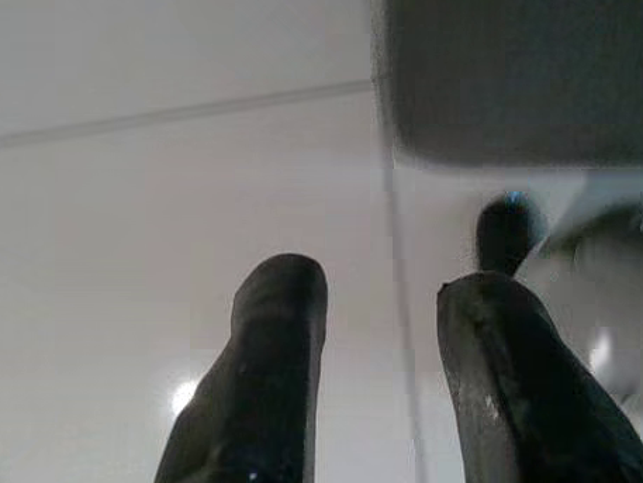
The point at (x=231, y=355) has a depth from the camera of 0.074 meters.
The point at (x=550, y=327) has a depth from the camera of 0.081 meters.
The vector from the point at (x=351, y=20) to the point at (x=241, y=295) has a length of 0.562 meters.
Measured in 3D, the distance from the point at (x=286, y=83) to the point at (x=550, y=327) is 0.576 meters.
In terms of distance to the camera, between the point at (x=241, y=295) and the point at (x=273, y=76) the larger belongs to the point at (x=273, y=76).
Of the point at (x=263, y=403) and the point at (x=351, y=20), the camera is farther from the point at (x=351, y=20).
